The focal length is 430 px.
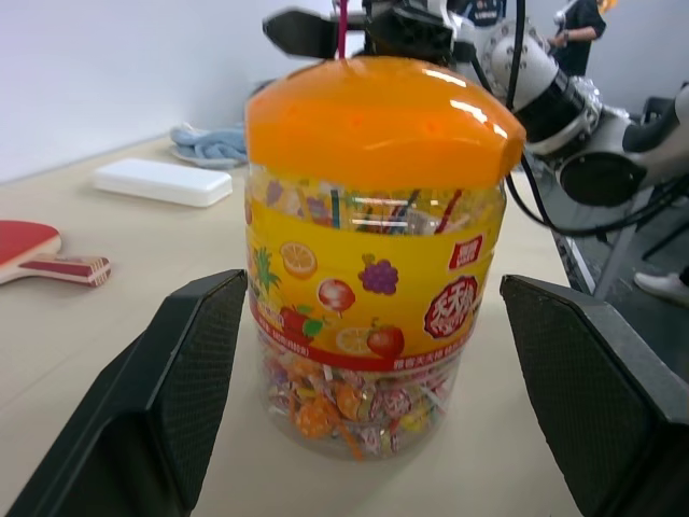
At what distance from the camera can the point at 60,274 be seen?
37.3 cm

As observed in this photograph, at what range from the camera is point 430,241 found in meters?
0.17

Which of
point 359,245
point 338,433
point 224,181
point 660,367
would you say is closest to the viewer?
point 660,367

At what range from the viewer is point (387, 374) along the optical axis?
20.2cm

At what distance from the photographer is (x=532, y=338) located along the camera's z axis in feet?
0.29

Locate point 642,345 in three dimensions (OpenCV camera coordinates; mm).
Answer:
(46, 13, 65)

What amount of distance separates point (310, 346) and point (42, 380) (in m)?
0.21

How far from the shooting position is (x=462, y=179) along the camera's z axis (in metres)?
0.16

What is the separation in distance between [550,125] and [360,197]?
0.885ft

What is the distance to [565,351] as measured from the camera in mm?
74

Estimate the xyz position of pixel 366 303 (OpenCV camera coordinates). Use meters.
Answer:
(0.009, 0.018, 0.179)

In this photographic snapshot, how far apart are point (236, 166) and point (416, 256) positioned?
2.014ft

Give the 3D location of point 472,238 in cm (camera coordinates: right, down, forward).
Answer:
(5.2, -0.8, 17.2)

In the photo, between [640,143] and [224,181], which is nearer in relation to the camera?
[640,143]

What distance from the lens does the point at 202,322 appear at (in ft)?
0.24

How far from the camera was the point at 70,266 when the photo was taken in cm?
37.0

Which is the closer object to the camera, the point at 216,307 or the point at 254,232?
the point at 216,307

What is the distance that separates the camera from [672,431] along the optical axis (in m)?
0.06

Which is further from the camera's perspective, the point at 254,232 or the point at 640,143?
the point at 640,143

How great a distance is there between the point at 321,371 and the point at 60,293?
11.37 inches

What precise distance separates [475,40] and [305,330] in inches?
10.54

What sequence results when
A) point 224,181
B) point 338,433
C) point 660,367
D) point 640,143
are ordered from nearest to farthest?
1. point 660,367
2. point 338,433
3. point 640,143
4. point 224,181

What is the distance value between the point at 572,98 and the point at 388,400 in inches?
11.47
